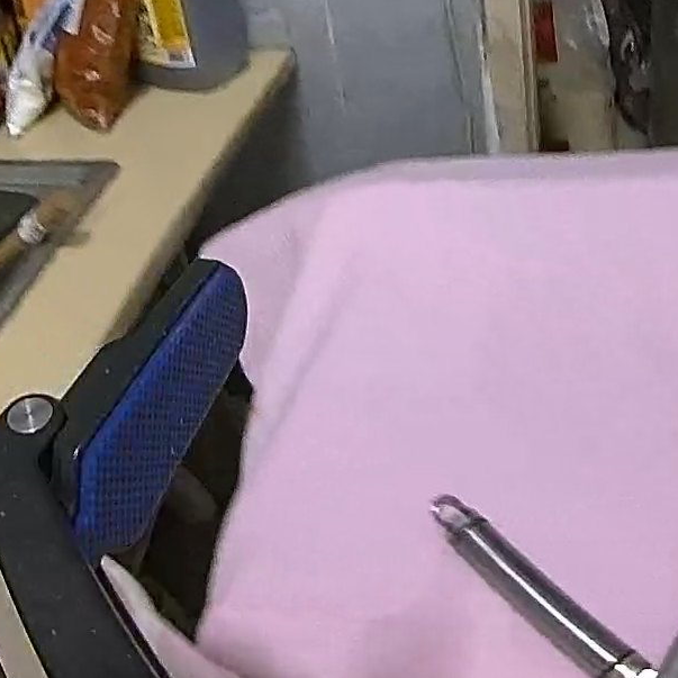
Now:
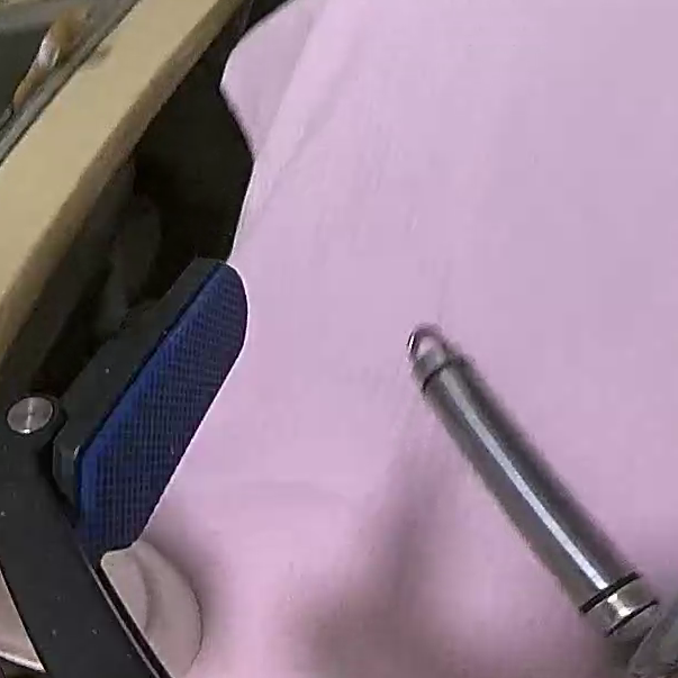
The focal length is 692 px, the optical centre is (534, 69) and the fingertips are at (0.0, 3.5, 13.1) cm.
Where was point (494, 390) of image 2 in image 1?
[508, 540]
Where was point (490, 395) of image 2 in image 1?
[507, 543]
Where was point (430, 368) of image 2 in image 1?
[456, 527]
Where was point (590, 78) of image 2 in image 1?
[549, 296]
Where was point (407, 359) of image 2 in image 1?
[433, 523]
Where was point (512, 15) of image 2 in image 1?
[486, 233]
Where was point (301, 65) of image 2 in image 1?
[305, 272]
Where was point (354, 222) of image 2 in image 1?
[370, 415]
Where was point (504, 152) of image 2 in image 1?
[487, 357]
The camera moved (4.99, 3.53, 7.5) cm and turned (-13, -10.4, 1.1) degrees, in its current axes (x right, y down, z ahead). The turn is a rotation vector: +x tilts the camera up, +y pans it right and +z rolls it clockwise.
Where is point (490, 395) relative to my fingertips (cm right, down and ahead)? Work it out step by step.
Same point in image 1: (507, 543)
Lens distortion: large, but it mostly cancels out here
Corrected for the turn = (507, 543) rotated by (13, 10.4, -1.1) degrees = (636, 343)
Disparity in x = 636 - 490 = 146 px
Pixels from centre = 636 - 534 = 102 px
Depth = (focal length × move right - pixels from centre × move ahead) / disparity = (692 × 4.99 - 102 × 7.5) / 146 = (3453.08 - 765) / 146 = 2688.08 / 146 = 18.4 cm
Right of the camera ≈ -1.3 cm
Down from the camera ≈ 9.4 cm
From the fingertips = (right, down, depth) - fingertips = (-1.3, 9.4, 18.4) - (0.0, 3.5, 13.1) = (-1.3, 5.9, 5.3) cm
If I closed now, would that point be between the fingertips? no
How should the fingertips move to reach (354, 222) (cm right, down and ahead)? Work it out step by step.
Same point in image 1: (370, 415)
Lens distortion: too large to triangulate
Depth by eye ≈ 25.1 cm
Right of the camera ≈ -6.8 cm
Down from the camera ≈ 5.8 cm
From the fingertips = (right, down, depth) - fingertips = (-6.8, 5.8, 25.1) - (0.0, 3.5, 13.1) = (-6.8, 2.3, 12.0) cm
If I closed now, would that point be between the fingertips? no
